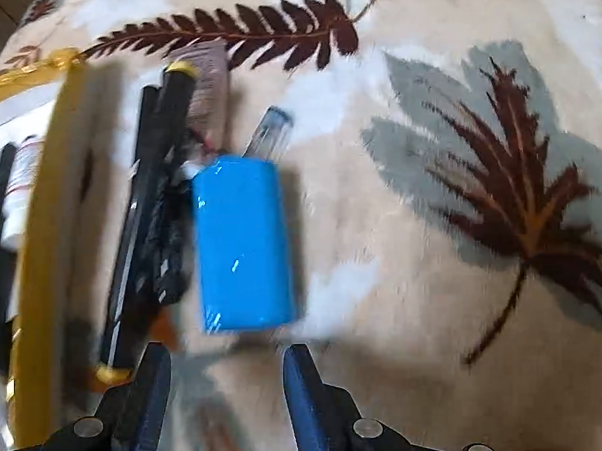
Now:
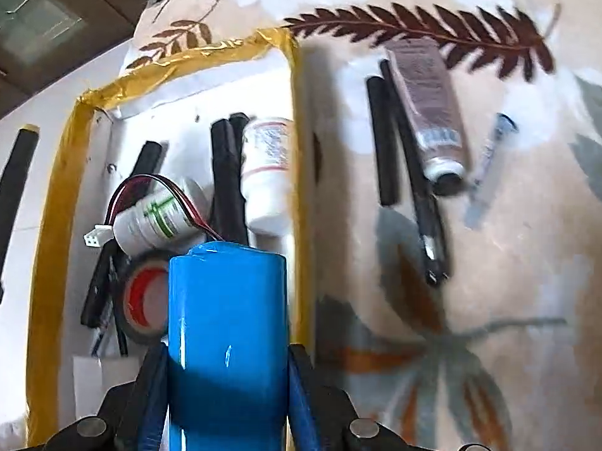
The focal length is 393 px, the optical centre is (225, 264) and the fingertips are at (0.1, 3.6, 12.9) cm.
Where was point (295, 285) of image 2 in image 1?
[17, 306]
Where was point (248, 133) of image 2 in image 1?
[19, 153]
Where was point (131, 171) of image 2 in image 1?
out of view
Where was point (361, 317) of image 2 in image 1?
[103, 336]
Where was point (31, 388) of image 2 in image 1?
out of view
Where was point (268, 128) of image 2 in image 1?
[31, 147]
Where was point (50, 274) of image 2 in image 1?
out of view
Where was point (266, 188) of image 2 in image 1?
[17, 208]
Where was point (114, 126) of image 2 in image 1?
out of view
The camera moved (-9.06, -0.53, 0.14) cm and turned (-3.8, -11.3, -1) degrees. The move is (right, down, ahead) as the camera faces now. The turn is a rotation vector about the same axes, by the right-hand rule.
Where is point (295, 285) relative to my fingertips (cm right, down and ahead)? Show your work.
In image 1: (17, 306)
Lens distortion: too large to triangulate
Estimated depth ~ 17.2 cm
Right of the camera = (x - centre x) * depth / focal length = (295 - 225) * 17.2 / 393 = 3.1 cm
Down from the camera = (y - centre y) * depth / focal length = (285 - 264) * 17.2 / 393 = 0.9 cm
From the fingertips = (right, down, depth) - fingertips = (3.1, 0.9, 17.2) - (0.1, 3.6, 12.9) = (3.0, -2.7, 4.3) cm
Is that point where the fingertips would close? no
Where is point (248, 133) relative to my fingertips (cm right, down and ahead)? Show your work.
In image 1: (19, 153)
Lens distortion: too large to triangulate
Estimated depth ~ 20.9 cm
Right of the camera ~ 1.3 cm
Down from the camera ~ -7.3 cm
From the fingertips = (right, down, depth) - fingertips = (1.3, -7.3, 20.9) - (0.1, 3.6, 12.9) = (1.2, -10.9, 8.0) cm
Is that point where the fingertips would close? no
